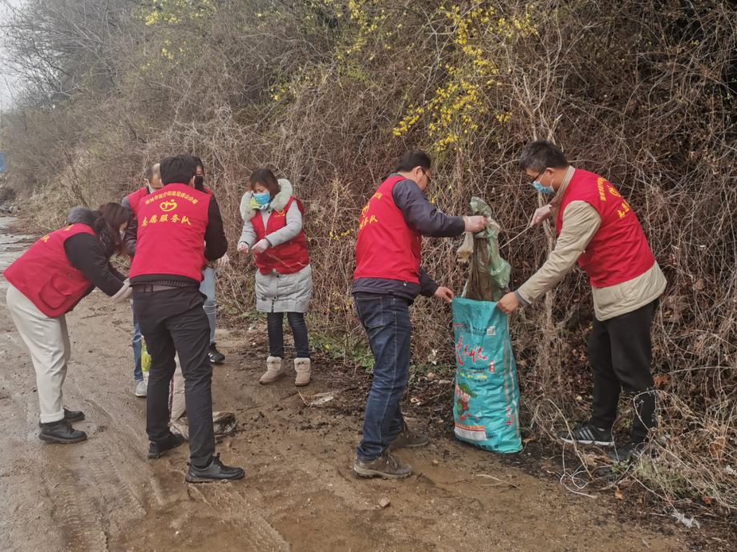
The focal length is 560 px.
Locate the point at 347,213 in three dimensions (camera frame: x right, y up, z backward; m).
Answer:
(-0.23, 0.70, -6.18)

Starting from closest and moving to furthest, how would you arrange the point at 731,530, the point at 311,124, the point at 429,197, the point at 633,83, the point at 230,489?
the point at 731,530 < the point at 230,489 < the point at 633,83 < the point at 429,197 < the point at 311,124

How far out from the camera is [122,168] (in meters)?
11.2

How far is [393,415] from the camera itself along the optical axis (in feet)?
10.9

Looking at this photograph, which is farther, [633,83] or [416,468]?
[633,83]

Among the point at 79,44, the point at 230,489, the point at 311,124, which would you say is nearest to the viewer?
the point at 230,489

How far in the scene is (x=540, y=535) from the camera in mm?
2666

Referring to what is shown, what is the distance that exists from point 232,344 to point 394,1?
4.08 m

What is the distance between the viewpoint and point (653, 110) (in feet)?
13.9

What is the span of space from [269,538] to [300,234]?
2612mm

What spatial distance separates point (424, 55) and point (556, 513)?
4564 mm

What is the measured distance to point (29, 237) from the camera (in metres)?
14.0

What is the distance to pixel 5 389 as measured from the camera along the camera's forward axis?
480 centimetres

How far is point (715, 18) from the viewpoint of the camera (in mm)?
3900

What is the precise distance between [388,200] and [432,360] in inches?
81.1

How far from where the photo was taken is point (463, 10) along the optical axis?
16.8 ft

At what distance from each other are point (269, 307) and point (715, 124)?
366 centimetres

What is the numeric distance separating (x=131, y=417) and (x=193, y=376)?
4.47 ft

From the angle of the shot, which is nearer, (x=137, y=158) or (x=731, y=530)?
(x=731, y=530)

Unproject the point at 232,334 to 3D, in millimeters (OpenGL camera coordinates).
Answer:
(-1542, -668, -6305)

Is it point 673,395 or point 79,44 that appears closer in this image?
point 673,395

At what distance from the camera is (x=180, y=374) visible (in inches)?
161

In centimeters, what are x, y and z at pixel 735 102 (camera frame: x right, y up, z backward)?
(261, 123, -394)
